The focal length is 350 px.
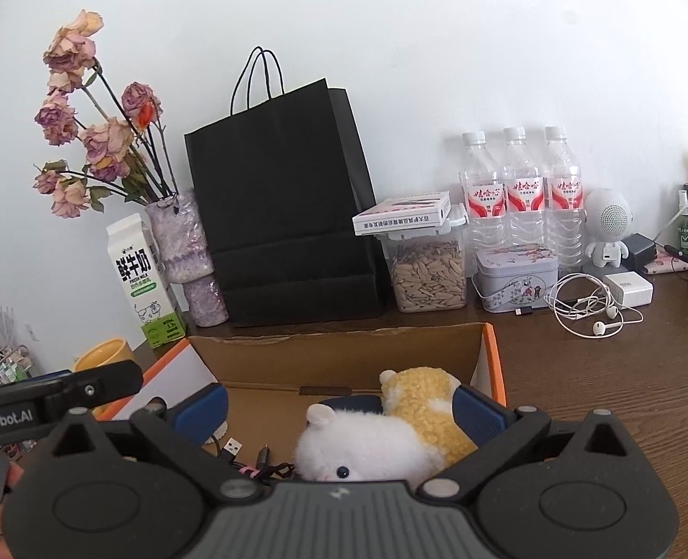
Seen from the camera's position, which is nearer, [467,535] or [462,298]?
[467,535]

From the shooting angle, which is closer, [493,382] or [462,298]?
[493,382]

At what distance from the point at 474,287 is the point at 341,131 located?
283 millimetres

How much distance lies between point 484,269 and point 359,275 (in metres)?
0.166

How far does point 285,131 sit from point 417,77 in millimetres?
216

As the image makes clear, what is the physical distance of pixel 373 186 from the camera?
0.531m

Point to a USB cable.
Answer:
[262,457]

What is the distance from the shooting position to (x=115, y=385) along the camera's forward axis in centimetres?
14.2

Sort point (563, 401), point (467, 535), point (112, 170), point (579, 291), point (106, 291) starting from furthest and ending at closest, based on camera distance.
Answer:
point (106, 291), point (112, 170), point (579, 291), point (563, 401), point (467, 535)

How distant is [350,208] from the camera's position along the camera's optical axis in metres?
0.432

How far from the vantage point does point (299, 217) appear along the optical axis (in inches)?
18.17

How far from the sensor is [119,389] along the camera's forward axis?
5.66 inches

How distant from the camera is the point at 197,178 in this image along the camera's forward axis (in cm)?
48.5

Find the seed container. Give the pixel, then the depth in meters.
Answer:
(428, 276), 0.435 meters

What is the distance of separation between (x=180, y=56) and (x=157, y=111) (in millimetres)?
246

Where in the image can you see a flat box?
[403, 211]

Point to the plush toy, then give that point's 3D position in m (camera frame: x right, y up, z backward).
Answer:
(387, 429), at (0.025, -0.085, -0.184)

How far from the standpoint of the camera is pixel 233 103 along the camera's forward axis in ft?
1.701

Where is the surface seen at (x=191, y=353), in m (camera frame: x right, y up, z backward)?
(-0.178, -0.084, -0.370)

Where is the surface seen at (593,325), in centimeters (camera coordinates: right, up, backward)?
(28.1, -4.6, -31.2)

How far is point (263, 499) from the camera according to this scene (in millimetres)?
50
